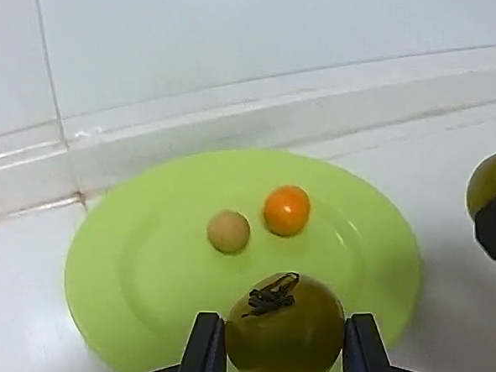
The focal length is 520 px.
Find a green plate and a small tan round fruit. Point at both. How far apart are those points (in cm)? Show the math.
Green plate: pixel (143, 265), depth: about 31.8 cm
Small tan round fruit: pixel (227, 231), depth: about 32.0 cm
Gap across the image: about 5.8 cm
Depth gap = 32.0 - 31.8 = 0.2 cm
Distance = sqrt(gap across the image^2 + depth gap^2) = sqrt(5.8^2 + 0.2^2) = 5.8 cm
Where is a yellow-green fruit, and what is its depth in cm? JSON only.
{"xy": [282, 333], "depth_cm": 11.5}
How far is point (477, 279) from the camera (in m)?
0.32
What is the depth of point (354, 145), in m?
0.45
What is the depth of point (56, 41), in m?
0.32
